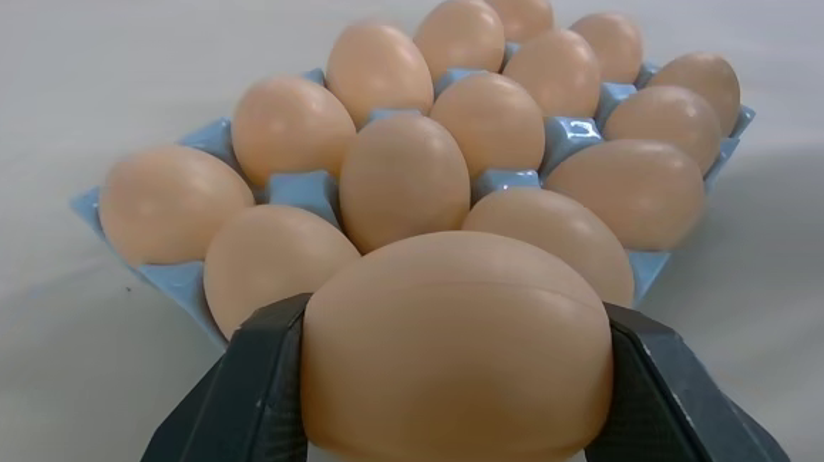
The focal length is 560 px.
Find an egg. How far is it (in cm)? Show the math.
Position in the image: (456, 357)
Endpoints: (300, 363), (611, 363)
Apparent size = 611 − 300 = 311 px
True size ≈ 4.5 cm
Distance from the camera = focal length × true size ÷ apparent size = 560 × 4.5 ÷ 311 = 8.1 cm
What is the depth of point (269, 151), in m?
0.174
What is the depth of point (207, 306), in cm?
14.1
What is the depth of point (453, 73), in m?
0.228
